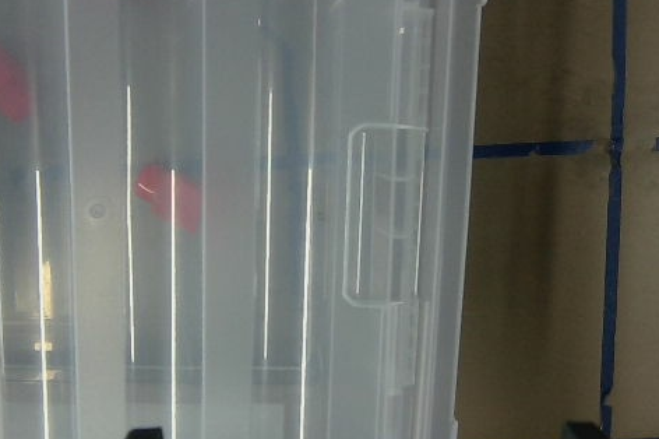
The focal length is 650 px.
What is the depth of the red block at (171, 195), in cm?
31.8
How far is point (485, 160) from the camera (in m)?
0.484
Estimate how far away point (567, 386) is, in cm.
50.7
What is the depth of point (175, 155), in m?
0.304
